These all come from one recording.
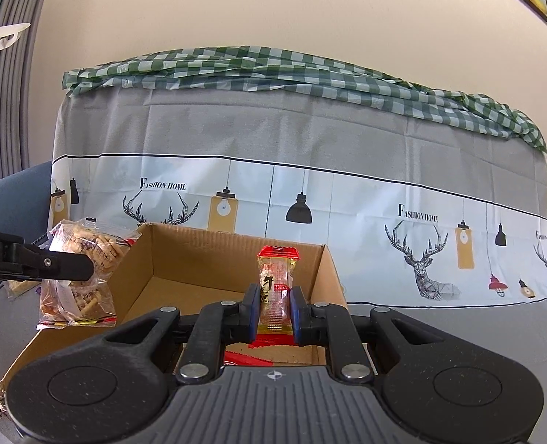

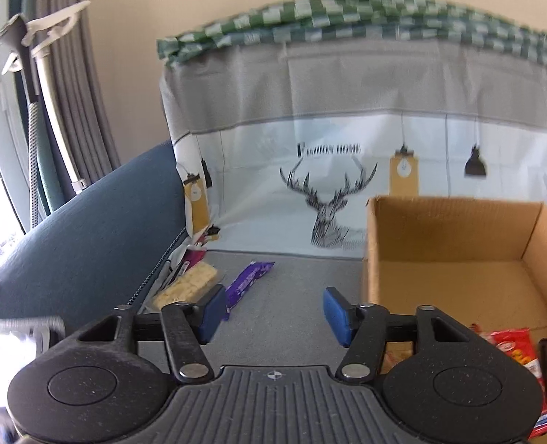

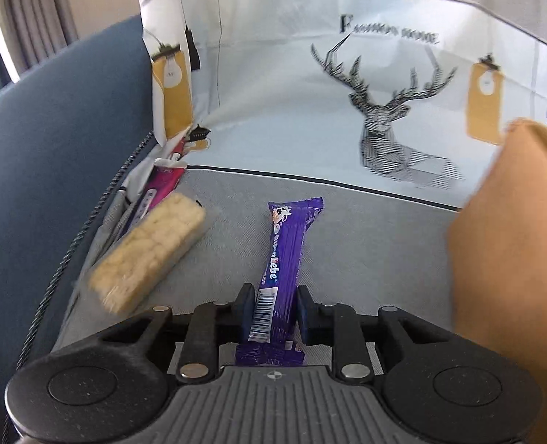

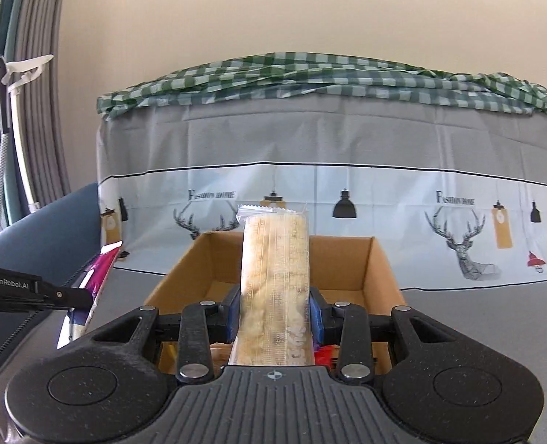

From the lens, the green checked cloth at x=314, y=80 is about 59.8 cm away.
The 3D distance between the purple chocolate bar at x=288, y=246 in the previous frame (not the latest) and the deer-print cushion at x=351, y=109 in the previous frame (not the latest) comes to 24.3 cm.
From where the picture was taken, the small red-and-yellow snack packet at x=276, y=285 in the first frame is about 14.1 cm away.
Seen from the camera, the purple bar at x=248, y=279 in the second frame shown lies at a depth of 38.8 cm.
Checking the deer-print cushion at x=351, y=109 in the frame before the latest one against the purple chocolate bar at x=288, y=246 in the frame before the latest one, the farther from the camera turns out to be the deer-print cushion.
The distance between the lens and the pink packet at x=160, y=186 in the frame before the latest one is 25.7 cm.
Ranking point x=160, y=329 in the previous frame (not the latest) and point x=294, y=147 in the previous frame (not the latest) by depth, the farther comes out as point x=294, y=147 in the previous frame (not the latest).
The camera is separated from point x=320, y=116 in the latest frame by 61.6 cm.
